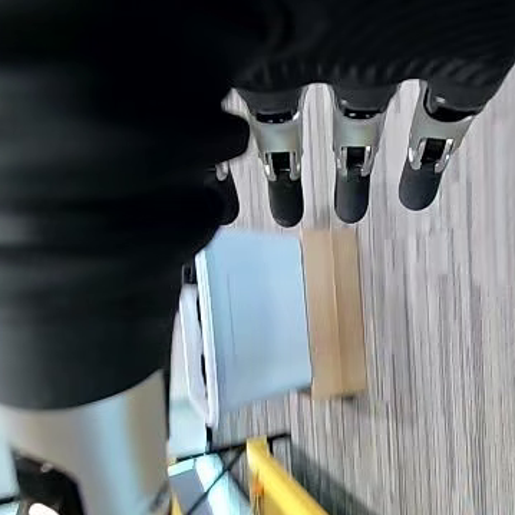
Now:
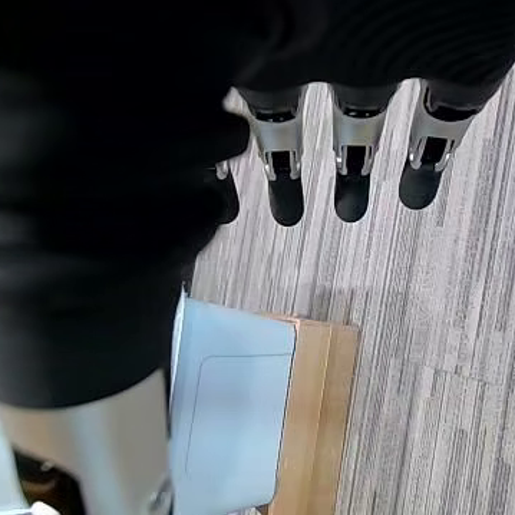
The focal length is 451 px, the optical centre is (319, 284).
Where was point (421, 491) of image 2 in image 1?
[423, 337]
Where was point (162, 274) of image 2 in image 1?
on the gripper
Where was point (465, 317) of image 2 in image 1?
hidden
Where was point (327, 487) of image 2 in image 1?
[357, 365]
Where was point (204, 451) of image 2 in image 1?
[245, 344]
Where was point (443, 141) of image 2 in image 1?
on the gripper
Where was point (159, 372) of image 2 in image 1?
on the gripper
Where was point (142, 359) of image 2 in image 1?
on the gripper
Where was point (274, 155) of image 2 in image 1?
on the gripper
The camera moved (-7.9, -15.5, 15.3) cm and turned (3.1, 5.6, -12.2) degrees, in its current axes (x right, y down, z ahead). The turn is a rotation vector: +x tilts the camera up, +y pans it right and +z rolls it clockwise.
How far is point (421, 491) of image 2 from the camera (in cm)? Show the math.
Same point in image 1: (423, 337)
Lens distortion: small
Corrected for the turn = (423, 337) rotated by (-3.1, -5.6, 12.2) degrees = (363, 377)
Parallax in y = 377 - 491 = -114 px
Pixels from centre = 377 - 284 = 93 px
Depth = (focal length * move down - pixels from centre * move ahead) / parallax = (451 * (-15.5) - 93 * 15.3) / (-114) = (-6990.5 - 1422.9) / (-114) = -8413.4 / (-114) = 73.8 cm
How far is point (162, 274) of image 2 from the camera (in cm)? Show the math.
Same point in image 1: it moves with the camera, so can't triangulate
Depth: about 6.1 cm
